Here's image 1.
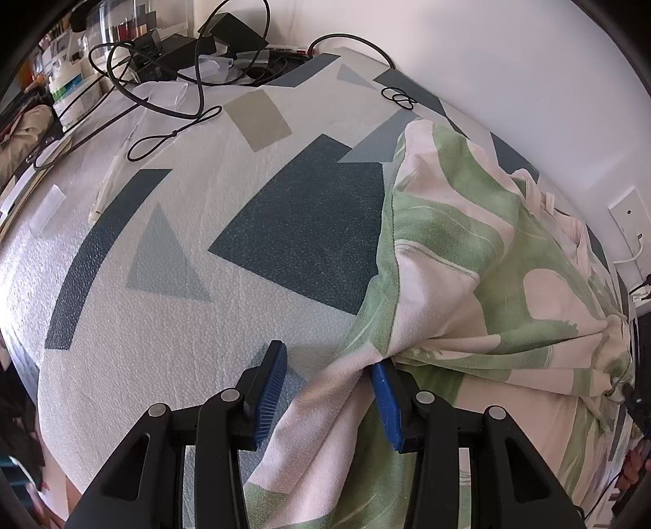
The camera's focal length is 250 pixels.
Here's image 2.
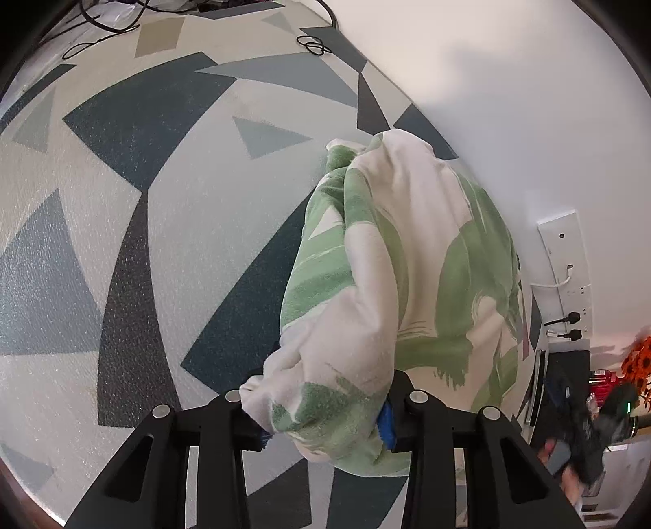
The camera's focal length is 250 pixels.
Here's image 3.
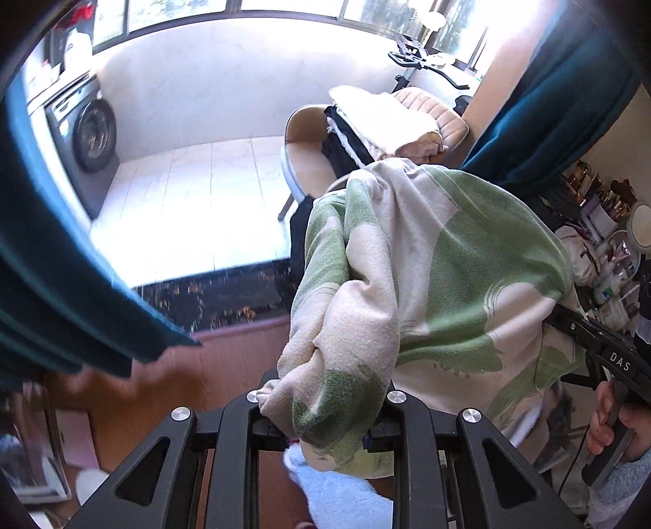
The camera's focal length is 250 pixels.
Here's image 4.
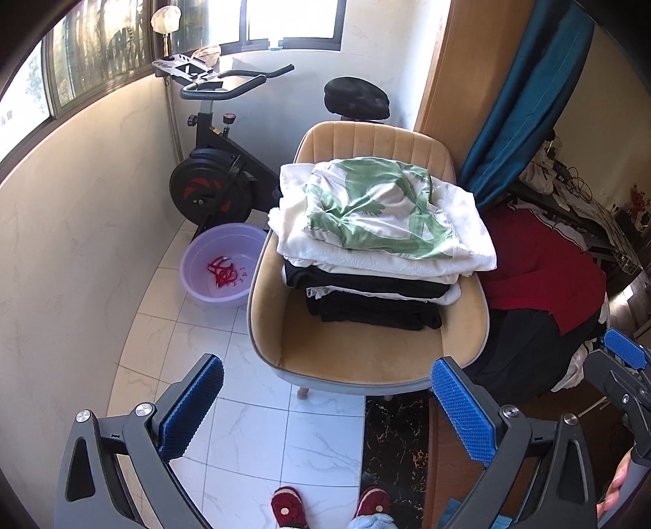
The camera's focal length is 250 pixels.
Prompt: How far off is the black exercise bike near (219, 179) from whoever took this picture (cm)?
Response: 108.2 cm.

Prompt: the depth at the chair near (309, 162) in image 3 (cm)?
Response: 78.4 cm.

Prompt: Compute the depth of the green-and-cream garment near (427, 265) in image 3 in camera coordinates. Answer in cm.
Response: 15.1 cm.

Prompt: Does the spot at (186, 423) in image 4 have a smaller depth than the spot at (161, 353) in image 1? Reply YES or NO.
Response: YES.

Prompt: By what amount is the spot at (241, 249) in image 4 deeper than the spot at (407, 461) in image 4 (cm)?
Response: 50.9 cm.

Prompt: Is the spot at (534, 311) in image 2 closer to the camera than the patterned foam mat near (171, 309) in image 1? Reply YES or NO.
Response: NO.

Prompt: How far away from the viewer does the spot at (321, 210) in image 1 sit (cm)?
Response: 15.2 cm.

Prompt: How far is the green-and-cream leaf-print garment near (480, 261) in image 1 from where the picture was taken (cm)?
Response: 12.1 cm.

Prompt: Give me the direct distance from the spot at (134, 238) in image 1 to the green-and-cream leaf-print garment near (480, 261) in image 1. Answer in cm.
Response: 20.0 cm.

